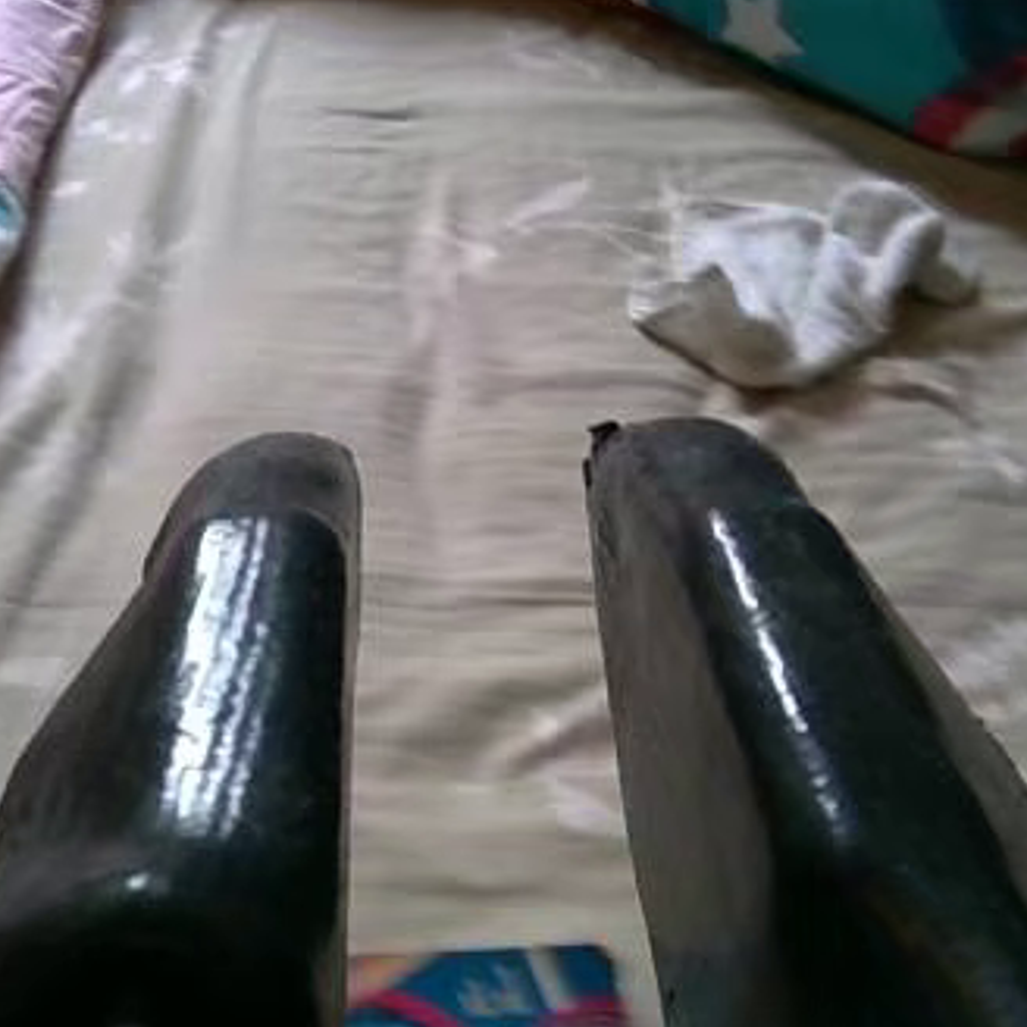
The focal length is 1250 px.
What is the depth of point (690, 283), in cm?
67.5
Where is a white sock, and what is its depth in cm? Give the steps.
Location: (796, 277)
Edges: (640, 330), (956, 251)
Span in the image = √((956 − 640)² + (330 − 251)²) = 326 px
Actual span ≈ 19.1 cm
Depth = focal length × actual span / span in the image = 1250 × 19.1 / 326 = 73.2 cm
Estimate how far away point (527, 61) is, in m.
0.887
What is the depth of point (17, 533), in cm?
57.0
